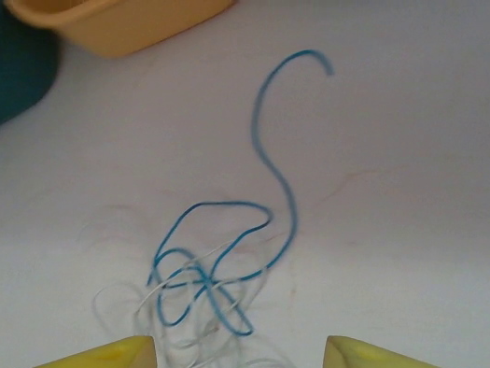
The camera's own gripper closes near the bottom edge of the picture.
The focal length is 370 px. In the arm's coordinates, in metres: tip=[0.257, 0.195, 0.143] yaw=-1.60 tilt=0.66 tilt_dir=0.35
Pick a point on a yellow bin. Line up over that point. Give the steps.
Yellow bin: pixel (113, 28)
Going straight down, the gripper lands at: (299, 309)
Error right in the picture: about -0.107 m
Error up in the picture: about 0.172 m
Picture right, in the arm's axes = (cos(yaw), sin(yaw)) = (cos(-1.60), sin(-1.60)) = (-0.029, -1.000)
Picture up, in the arm's axes = (-sin(yaw), cos(yaw)) = (1.000, -0.029)
Move = error right * picture right + error up * picture up = -0.107 * (-0.029, -1.000) + 0.172 * (1.000, -0.029) = (0.175, 0.102) m
Goal = tip + move = (0.257, 0.195) + (0.175, 0.102) = (0.432, 0.297) m
Distance to move = sqrt(0.175^2 + 0.102^2) = 0.203 m
Already lined up (within 0.02 m)? 0.203 >= 0.02, so no
